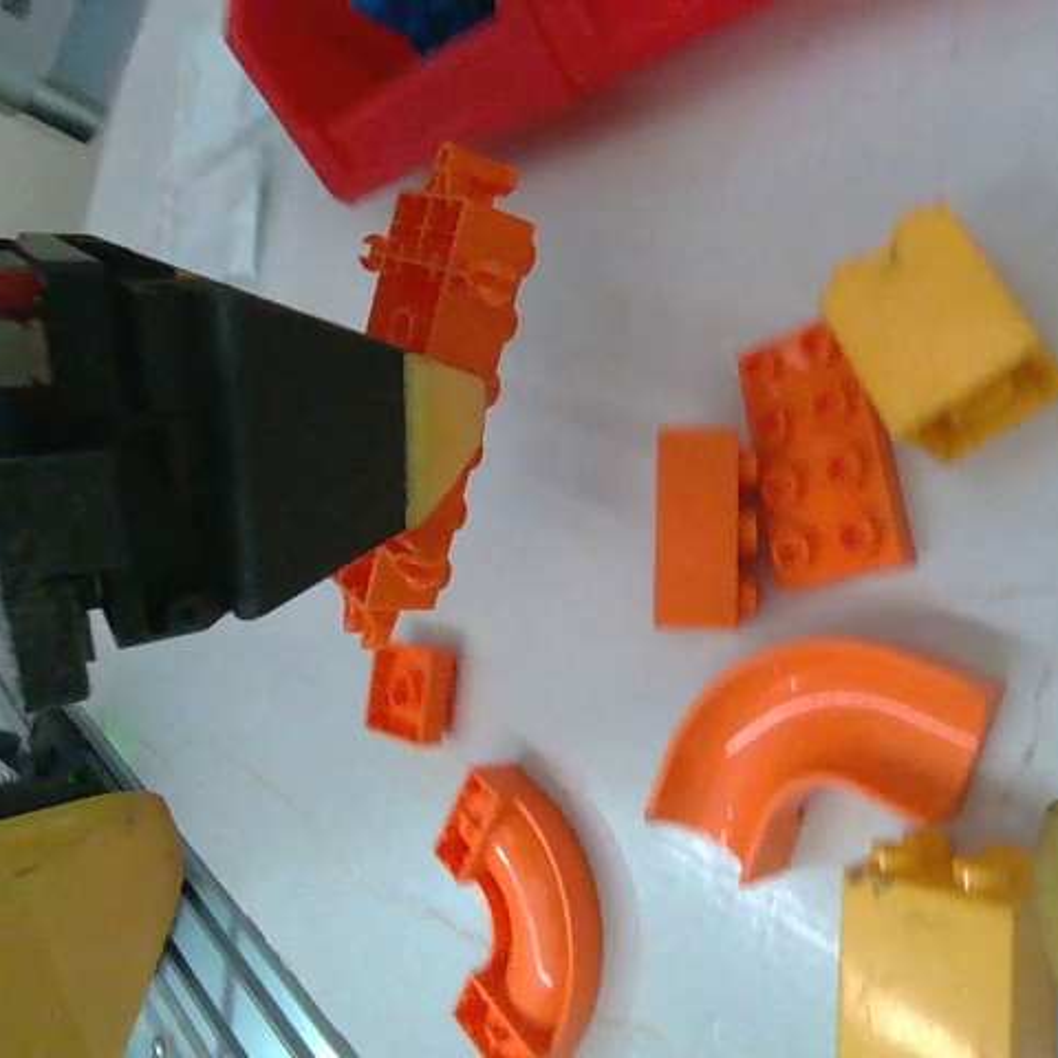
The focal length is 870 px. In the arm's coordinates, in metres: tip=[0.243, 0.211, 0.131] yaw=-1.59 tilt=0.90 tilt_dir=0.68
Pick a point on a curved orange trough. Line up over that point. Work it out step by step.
Curved orange trough: pixel (884, 721)
Spot straight below the gripper: (946, 766)
Offset right in the image ≈ -0.012 m
Offset up in the image ≈ 0.009 m
Image right, in the arm's axes = (cos(yaw), sin(yaw)) = (cos(-1.59), sin(-1.59)) = (-0.019, -1.000)
Image up, in the arm's axes = (-sin(yaw), cos(yaw)) = (1.000, -0.019)
Move = offset right · image right + offset up · image up = -0.012 · (-0.019, -1.000) + 0.009 · (1.000, -0.019) = (0.009, 0.012) m
New position = tip + move = (0.243, 0.211) + (0.009, 0.012) = (0.252, 0.223) m
Length of the move = √(0.009² + 0.012²) = 0.015 m
Lined up to begin with (within 0.02 m)? 0.015 < 0.02, so yes
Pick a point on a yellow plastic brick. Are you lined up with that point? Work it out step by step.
Yellow plastic brick: pixel (942, 347)
Spot straight below the gripper: (946, 766)
Offset right in the image ≈ 0.011 m
Offset up in the image ≈ 0.081 m
Image right, in the arm's axes = (cos(yaw), sin(yaw)) = (cos(-1.59), sin(-1.59)) = (-0.019, -1.000)
Image up, in the arm's axes = (-sin(yaw), cos(yaw)) = (1.000, -0.019)
Move = offset right · image right + offset up · image up = 0.011 · (-0.019, -1.000) + 0.081 · (1.000, -0.019) = (0.081, -0.013) m
New position = tip + move = (0.243, 0.211) + (0.081, -0.013) = (0.324, 0.198) m
Length of the move = √(0.081² + (-0.013)²) = 0.082 m
Lined up (within 0.02 m)? 0.082 ≥ 0.02, so no
